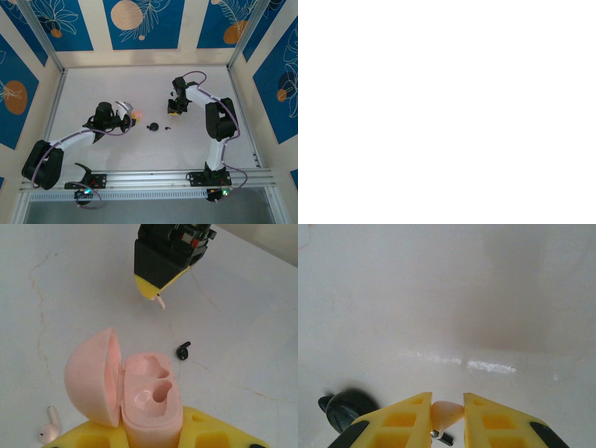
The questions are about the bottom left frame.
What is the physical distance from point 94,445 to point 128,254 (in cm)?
38.5

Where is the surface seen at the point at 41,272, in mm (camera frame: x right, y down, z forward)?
(-154, -92, 327)

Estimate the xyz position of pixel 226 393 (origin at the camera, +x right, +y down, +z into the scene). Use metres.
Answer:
(0.094, 0.070, 0.275)

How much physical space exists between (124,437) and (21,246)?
0.379 meters

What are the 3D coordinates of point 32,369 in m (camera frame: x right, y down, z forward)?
(-0.120, 0.034, 0.235)

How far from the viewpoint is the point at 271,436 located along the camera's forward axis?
0.834ft

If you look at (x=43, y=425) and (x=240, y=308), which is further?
(x=240, y=308)

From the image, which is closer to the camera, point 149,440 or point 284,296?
point 149,440

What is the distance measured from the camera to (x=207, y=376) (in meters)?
0.283

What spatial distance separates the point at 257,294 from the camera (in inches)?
17.05

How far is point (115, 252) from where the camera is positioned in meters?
0.403

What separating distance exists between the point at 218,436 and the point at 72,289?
29.8 cm

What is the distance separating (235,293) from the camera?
416mm

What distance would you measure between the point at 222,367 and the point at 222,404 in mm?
52

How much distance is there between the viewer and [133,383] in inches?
3.26

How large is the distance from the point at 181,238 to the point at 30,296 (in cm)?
20.3

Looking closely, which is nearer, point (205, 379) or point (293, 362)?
point (205, 379)

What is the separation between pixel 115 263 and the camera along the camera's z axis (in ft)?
1.258

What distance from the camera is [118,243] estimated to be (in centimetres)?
42.6

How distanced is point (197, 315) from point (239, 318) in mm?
77

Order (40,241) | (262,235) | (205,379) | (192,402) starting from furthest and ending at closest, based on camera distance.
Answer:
(262,235) > (40,241) > (205,379) > (192,402)

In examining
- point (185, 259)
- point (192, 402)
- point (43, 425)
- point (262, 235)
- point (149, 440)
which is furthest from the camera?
point (262, 235)

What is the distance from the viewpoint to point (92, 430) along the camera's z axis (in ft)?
0.233
